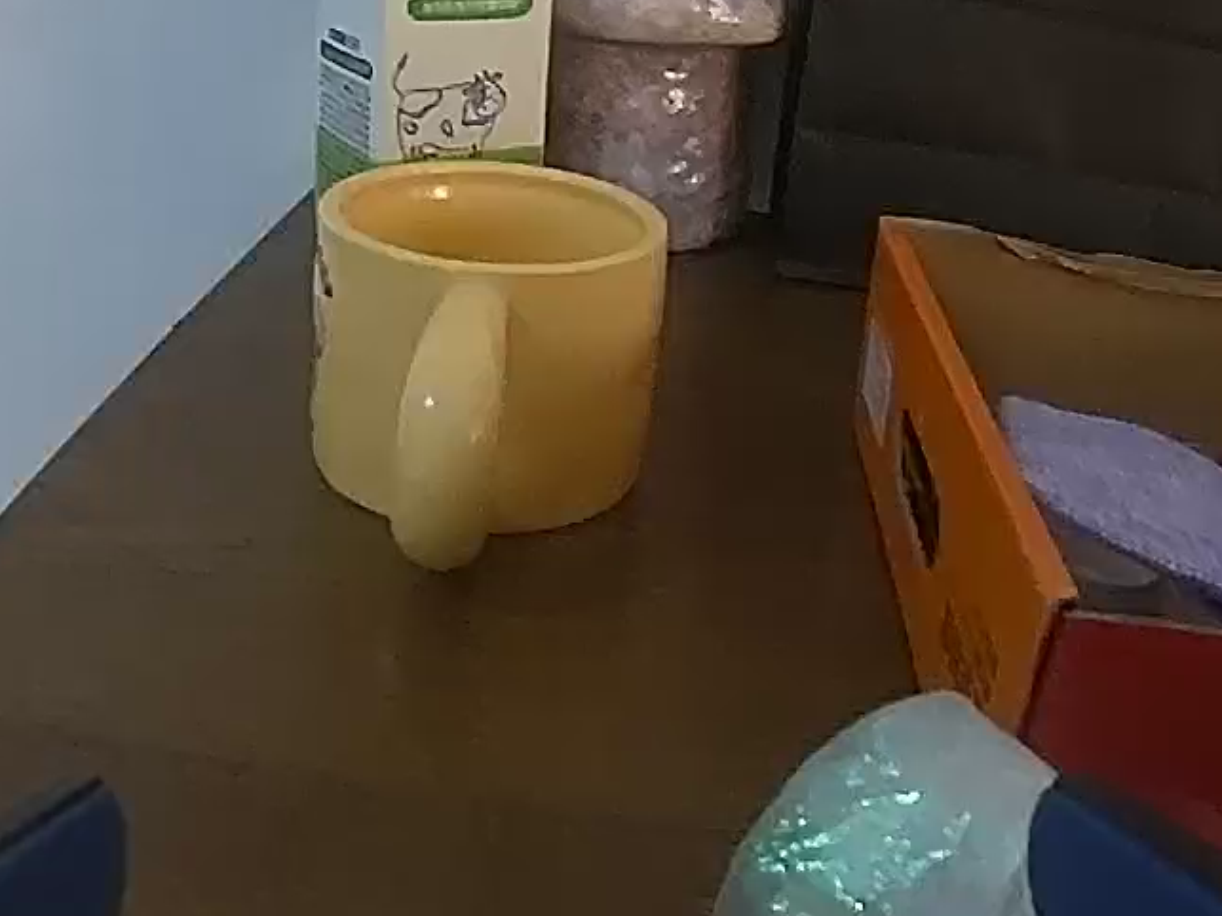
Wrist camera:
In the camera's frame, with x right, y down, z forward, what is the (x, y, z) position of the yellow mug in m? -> -0.021, -0.031, 0.339
